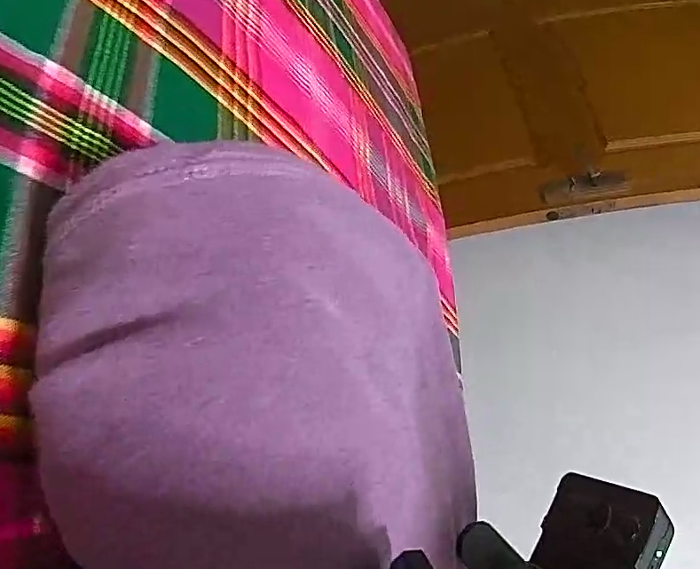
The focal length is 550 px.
[request] For my depth test, please say which of pixel x=423, y=34 and pixel x=24, y=105 is the farther object.
[reply] That would be pixel x=423, y=34.
[request] What depth does the camera see pixel x=445, y=17 at?
[reply] Roughly 153.3 cm from the viewpoint.
[request] I want to know how far pixel x=484, y=140 is from the camera.
[reply] Somewhere near 123.6 cm.
[request] Based on this photo, what's the distance between pixel x=445, y=17 and pixel x=24, y=105?
[reply] It's about 166.7 cm.
